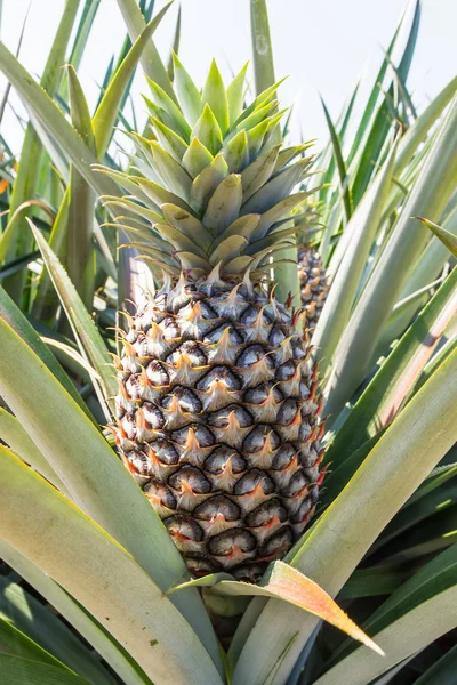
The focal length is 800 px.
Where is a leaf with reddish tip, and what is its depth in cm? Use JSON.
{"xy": [299, 597], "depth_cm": 38.0}
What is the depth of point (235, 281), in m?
0.50
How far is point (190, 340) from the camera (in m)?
0.47
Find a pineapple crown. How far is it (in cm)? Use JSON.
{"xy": [209, 180], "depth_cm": 48.4}
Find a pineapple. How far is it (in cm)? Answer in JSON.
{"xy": [218, 332], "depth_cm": 47.3}
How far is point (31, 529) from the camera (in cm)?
35.7
